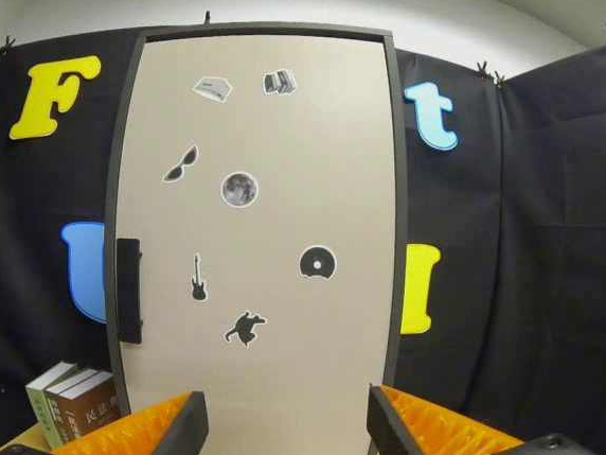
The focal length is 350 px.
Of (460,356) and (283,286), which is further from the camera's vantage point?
(460,356)

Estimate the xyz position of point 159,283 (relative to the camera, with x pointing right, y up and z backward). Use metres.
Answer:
(-0.178, -0.079, -0.390)

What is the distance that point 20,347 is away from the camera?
667 millimetres

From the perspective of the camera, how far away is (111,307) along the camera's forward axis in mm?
366

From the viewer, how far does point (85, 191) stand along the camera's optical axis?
0.772 metres

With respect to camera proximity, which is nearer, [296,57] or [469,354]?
[296,57]

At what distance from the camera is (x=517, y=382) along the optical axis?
923 millimetres

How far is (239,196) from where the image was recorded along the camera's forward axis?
16.05 inches

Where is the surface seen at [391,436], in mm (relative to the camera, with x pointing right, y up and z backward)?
(37, -93, -108)

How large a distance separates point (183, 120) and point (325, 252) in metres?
0.268

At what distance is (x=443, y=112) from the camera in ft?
3.410

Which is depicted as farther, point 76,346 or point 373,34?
point 76,346

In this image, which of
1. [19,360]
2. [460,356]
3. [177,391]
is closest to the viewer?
[177,391]

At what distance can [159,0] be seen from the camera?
895mm

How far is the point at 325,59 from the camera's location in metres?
0.432

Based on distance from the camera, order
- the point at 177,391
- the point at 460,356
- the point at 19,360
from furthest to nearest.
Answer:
the point at 460,356, the point at 19,360, the point at 177,391

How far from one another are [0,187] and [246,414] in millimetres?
940

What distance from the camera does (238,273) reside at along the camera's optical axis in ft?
1.316

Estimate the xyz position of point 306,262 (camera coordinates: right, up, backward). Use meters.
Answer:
(0.005, -0.048, -0.410)

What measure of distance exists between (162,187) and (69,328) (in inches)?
27.19

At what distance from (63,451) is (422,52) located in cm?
145.6

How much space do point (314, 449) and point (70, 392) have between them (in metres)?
0.441

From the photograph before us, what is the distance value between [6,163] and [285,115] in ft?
2.879
